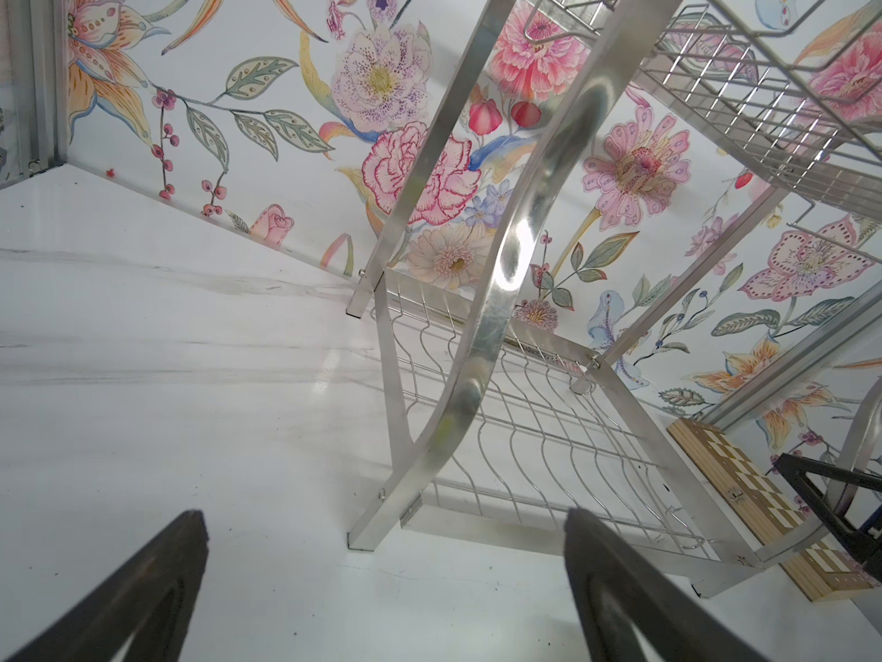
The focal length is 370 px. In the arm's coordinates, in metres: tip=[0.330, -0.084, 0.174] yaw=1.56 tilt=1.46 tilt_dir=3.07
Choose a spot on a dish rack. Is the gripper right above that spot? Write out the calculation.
Dish rack: pixel (521, 433)
Where the gripper would land: below the image
Gap right in the image ≈ 0.259 m
Gap up in the image ≈ 0.248 m
Image right, in the arm's axes = (cos(yaw), sin(yaw)) = (cos(1.56), sin(1.56)) = (0.011, 1.000)
Image up, in the arm's axes = (-sin(yaw), cos(yaw)) = (-1.000, 0.011)
Move = gap right × image right + gap up × image up = 0.259 × (0.011, 1.000) + 0.248 × (-1.000, 0.011) = (-0.245, 0.262) m
Goal = tip + move = (0.330, -0.084) + (-0.245, 0.262) = (0.085, 0.178) m
Distance to move = √((-0.245)² + 0.262²) = 0.359 m
Lined up (within 0.02 m)? 0.359 ≥ 0.02, so no
